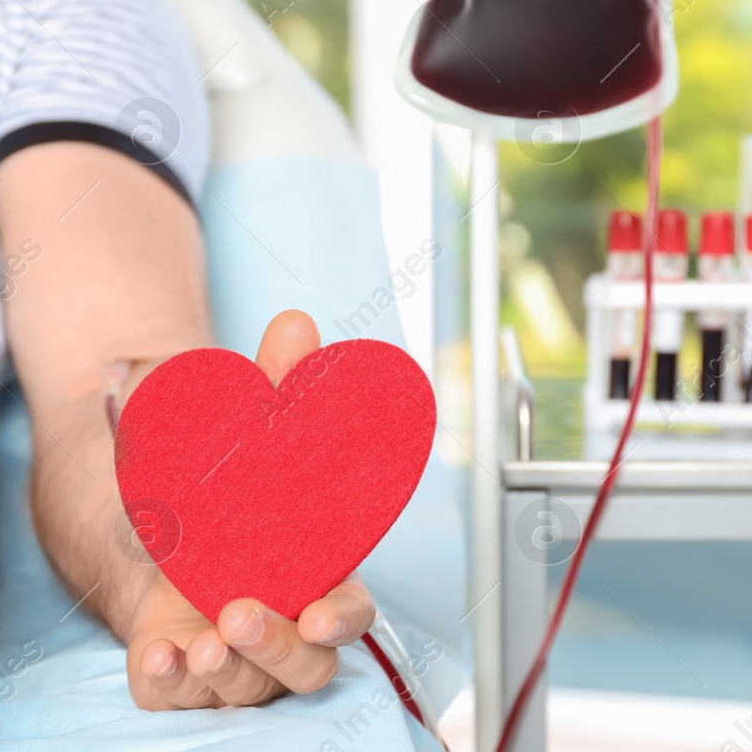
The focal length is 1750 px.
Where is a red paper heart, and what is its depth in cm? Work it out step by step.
Location: (272, 468)
Edges: (128, 519), (436, 410)
Size in the image = sqrt((436 - 128)^2 + (519 - 410)^2) = 327 px
Actual size ≈ 12.4 cm
Depth = focal length * actual size / size in the image = 1750 * 12.4 / 327 = 66.4 cm
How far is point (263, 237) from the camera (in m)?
1.016
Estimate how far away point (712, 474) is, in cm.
85.1
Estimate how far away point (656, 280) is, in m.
0.958
